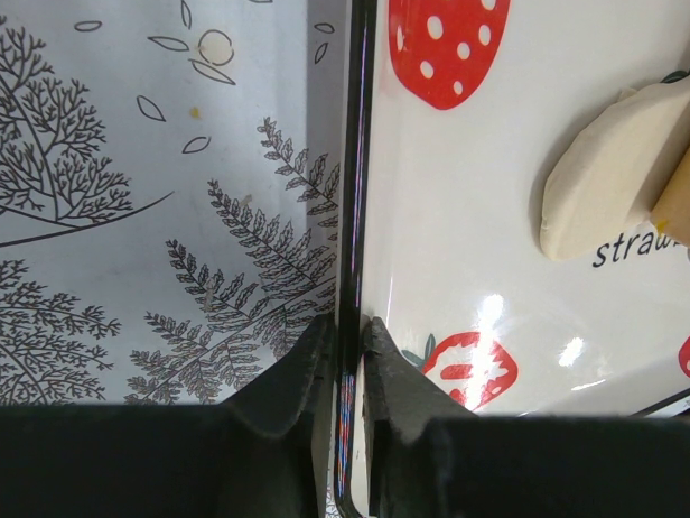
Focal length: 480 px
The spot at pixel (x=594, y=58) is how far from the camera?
0.15 metres
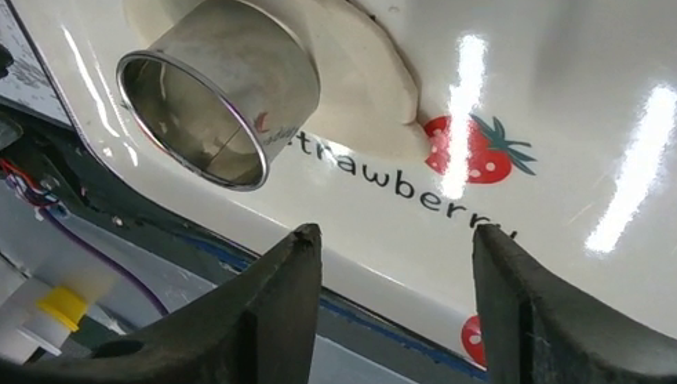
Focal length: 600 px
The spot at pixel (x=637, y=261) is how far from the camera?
0.20 metres
